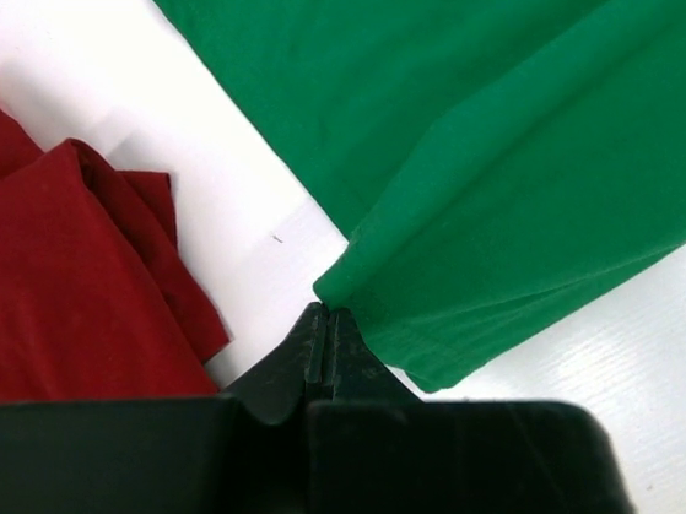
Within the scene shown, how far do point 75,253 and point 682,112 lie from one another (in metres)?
0.289

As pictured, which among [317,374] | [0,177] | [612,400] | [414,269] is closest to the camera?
[317,374]

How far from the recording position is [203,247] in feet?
0.950

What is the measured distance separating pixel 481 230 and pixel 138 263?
176 millimetres

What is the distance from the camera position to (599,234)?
20.3 centimetres

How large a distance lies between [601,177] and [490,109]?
5.7 centimetres

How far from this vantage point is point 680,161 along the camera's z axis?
19.7 centimetres

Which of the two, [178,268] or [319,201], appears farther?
[178,268]

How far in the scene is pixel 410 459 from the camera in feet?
0.103

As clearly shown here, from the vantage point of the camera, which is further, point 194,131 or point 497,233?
point 194,131

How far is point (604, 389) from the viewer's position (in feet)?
0.755

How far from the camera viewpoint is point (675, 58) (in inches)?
7.34

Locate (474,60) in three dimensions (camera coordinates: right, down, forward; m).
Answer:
(0.063, -0.094, 0.229)

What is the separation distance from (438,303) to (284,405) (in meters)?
0.136

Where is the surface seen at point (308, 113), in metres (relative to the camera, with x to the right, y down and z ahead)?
(-0.018, -0.077, 0.259)

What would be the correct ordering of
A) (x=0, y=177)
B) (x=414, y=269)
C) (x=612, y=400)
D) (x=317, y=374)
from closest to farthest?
(x=317, y=374)
(x=414, y=269)
(x=612, y=400)
(x=0, y=177)

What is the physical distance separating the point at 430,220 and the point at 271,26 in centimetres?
14.6

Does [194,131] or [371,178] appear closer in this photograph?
[371,178]

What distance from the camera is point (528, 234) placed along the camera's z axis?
20.3 cm

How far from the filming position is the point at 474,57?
22.9cm

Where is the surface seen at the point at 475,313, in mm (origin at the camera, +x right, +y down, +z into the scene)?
(59, 25, 213)

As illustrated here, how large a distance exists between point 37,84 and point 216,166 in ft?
0.460

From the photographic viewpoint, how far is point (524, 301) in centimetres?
21.9
